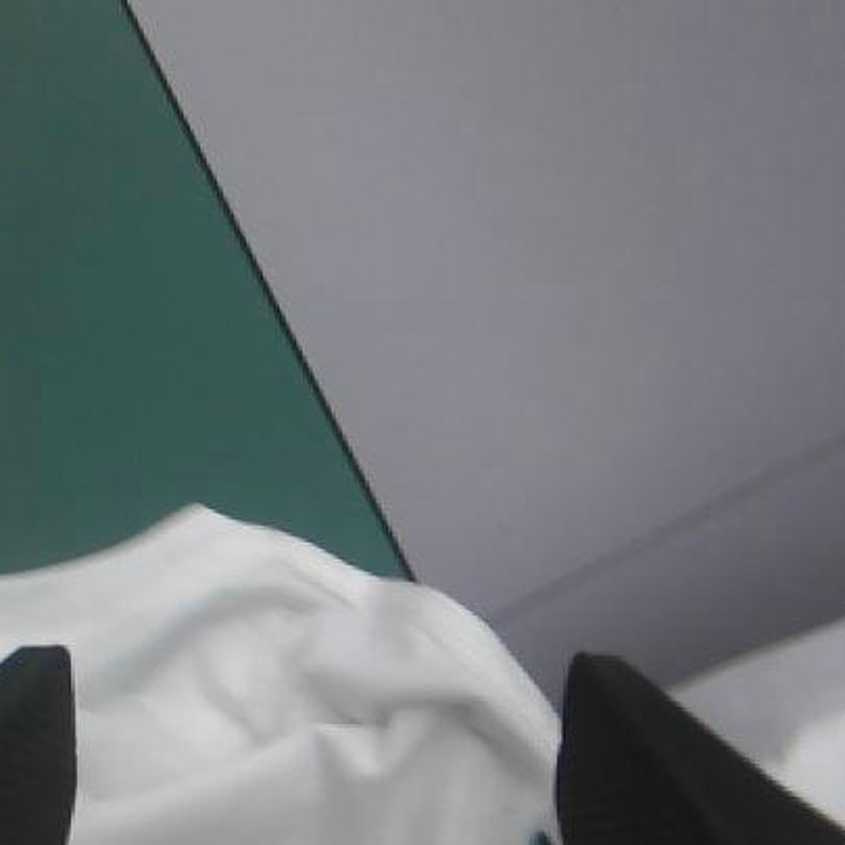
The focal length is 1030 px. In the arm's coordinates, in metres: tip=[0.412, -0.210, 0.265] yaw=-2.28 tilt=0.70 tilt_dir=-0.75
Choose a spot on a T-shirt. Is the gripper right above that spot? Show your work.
T-shirt: pixel (270, 837)
Going straight down, the gripper lands at: (280, 777)
Offset right in the image ≈ -0.002 m
Offset up in the image ≈ -0.016 m
Image right, in the arm's axes = (cos(yaw), sin(yaw)) = (cos(-2.28), sin(-2.28)) = (-0.651, -0.759)
Image up, in the arm's axes = (-sin(yaw), cos(yaw)) = (0.759, -0.651)
Move = offset right × image right + offset up × image up = -0.002 × (-0.651, -0.759) + (-0.016) × (0.759, -0.651) = (-0.011, 0.012) m
Goal = tip + move = (0.412, -0.210) + (-0.011, 0.012) = (0.401, -0.198) m
Length of the move = √((-0.011)² + 0.012²) = 0.016 m
Lined up (within 0.02 m)? 0.016 < 0.02, so yes
